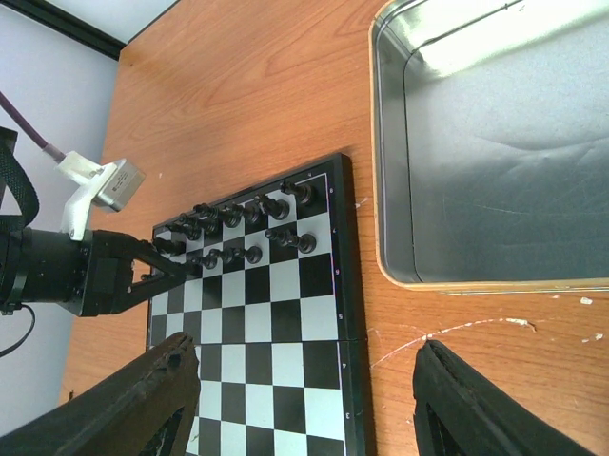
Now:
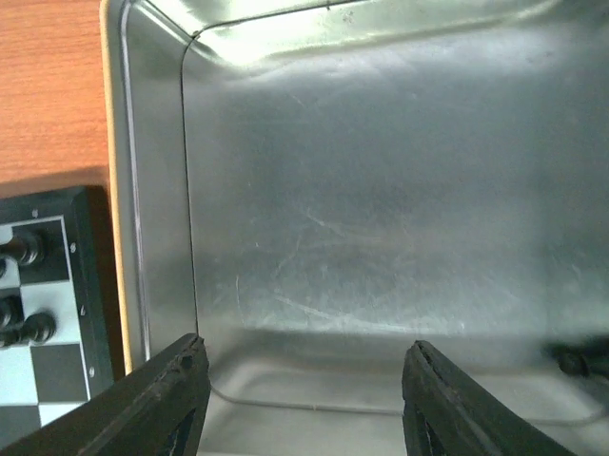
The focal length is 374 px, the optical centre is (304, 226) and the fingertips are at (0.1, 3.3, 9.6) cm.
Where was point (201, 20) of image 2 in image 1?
[418, 39]
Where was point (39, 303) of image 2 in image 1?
[307, 229]
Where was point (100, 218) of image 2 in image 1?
[348, 176]
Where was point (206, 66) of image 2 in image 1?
[419, 73]
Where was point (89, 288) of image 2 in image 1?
[340, 216]
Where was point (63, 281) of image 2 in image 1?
[323, 213]
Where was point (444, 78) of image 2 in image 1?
out of view
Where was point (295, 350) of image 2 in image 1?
[492, 243]
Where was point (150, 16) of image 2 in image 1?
[390, 39]
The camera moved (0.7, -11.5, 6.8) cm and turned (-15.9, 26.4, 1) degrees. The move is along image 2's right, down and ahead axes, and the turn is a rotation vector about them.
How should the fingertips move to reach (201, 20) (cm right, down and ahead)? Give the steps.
In image 1: (418, 39)
Lens distortion: small
With the camera's turn undone = (418, 39) rotated by (15.9, -26.4, -1) degrees = (241, -108)
Disparity in y = -108 - 20 = -128 px
Pixels from centre = -108 - 226 = -334 px
Depth = (focal length * move down - pixels from centre * move ahead) / disparity = (374 * (-11.5) - (-334) * 6.8) / (-128) = (-4301 - (-2271.2)) / (-128) = -2029.8 / (-128) = 15.9 cm
Right of the camera = (x - centre x) * depth / focal length = (201 - 304) * 15.9 / 374 = -4.4 cm
Down from the camera = (y - centre y) * depth / focal length = (20 - 226) * 15.9 / 374 = -8.8 cm
Offset = (right, down, depth) - fingertips = (-4.4, -8.8, 15.9) - (0.1, 3.3, 9.6) = (-4.5, -12.1, 6.3) cm
Is that point where the fingertips would close? no
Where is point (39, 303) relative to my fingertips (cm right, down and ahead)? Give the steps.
In image 1: (307, 229)
Lens distortion: small
With the camera's turn undone = (307, 229) rotated by (15.9, -26.4, -1) degrees = (116, 116)
Disparity in y = 116 - 303 = -187 px
Pixels from centre = 116 - 226 = -110 px
Depth = (focal length * move down - pixels from centre * move ahead) / disparity = (374 * (-11.5) - (-110) * 6.8) / (-187) = (-4301 - (-748)) / (-187) = -3553 / (-187) = 19.0 cm
Right of the camera ~ -13.7 cm
Down from the camera ~ 4.0 cm
Offset = (right, down, depth) - fingertips = (-13.7, 4.0, 19.0) - (0.1, 3.3, 9.6) = (-13.8, 0.7, 9.4) cm
Is that point where the fingertips would close? no
